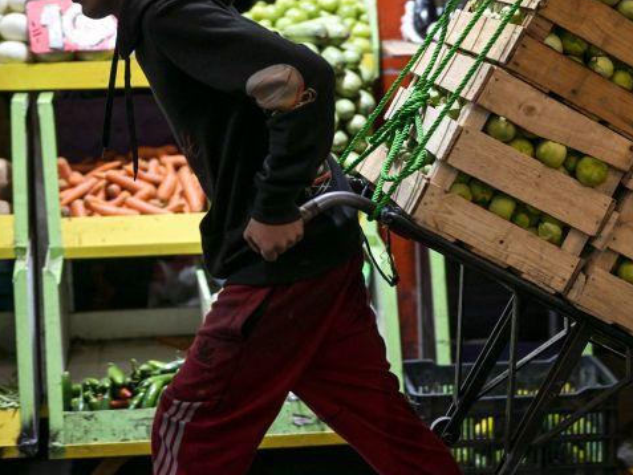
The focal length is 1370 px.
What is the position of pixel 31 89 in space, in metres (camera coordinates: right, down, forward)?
(-1.16, -0.60, 5.69)

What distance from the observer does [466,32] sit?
3804 mm

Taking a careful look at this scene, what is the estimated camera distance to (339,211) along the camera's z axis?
12.5ft

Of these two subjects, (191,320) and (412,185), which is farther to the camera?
(191,320)

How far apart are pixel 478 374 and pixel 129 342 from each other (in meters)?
2.61

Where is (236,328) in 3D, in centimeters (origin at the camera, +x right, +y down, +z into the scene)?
(-21, 24, 369)

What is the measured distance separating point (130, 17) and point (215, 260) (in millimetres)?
697

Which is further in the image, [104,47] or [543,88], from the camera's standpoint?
[104,47]

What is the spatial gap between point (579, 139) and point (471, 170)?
303mm

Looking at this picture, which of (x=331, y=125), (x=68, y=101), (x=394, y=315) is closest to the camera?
(x=331, y=125)

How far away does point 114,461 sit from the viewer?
222 inches

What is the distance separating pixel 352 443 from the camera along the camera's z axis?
13.0 ft

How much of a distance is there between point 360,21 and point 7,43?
1517 millimetres

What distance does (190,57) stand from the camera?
3493 mm

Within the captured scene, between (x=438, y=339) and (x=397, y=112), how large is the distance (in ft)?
6.57

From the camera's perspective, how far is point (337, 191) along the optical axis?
369 centimetres

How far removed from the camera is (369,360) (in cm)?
394

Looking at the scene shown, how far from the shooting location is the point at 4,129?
23.0 feet

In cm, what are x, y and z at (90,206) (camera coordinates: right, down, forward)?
(-97, -14, 606)

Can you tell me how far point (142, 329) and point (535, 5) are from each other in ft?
11.4

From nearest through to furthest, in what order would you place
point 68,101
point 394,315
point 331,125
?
1. point 331,125
2. point 394,315
3. point 68,101

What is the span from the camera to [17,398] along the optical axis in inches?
224

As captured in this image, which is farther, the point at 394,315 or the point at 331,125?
the point at 394,315
